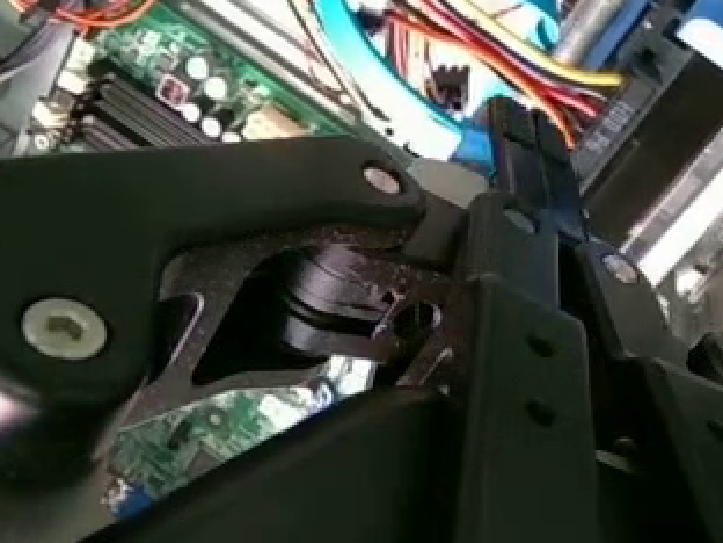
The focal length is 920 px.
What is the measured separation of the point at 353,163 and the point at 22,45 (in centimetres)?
27.6

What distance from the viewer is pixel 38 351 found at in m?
0.072

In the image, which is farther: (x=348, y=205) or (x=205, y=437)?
(x=205, y=437)

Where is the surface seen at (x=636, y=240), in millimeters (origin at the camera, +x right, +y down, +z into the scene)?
(55, -6, 179)

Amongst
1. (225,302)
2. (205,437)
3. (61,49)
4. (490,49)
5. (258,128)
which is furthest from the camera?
(205,437)

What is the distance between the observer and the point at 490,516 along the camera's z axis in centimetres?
7.0

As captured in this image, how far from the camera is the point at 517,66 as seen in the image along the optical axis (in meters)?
0.164

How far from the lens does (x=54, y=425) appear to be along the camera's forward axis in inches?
2.78

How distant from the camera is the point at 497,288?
103mm

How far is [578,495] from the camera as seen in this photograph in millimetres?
77

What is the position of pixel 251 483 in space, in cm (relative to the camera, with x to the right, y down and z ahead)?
(-0.8, 1.7, 7.4)

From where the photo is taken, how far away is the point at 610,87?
164 millimetres

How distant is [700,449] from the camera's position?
8.9 centimetres

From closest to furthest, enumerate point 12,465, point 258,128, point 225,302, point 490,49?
point 12,465, point 225,302, point 490,49, point 258,128

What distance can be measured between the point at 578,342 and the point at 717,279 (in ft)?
0.833

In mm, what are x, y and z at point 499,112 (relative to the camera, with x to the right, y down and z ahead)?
(24, -28, 158)

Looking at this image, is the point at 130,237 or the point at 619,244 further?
the point at 619,244

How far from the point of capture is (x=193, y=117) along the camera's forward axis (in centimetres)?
34.0

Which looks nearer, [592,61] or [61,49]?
[592,61]

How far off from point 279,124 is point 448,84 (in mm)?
71

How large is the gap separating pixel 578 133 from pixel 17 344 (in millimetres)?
123

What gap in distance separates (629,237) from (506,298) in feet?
0.286

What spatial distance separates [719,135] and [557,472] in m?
0.108
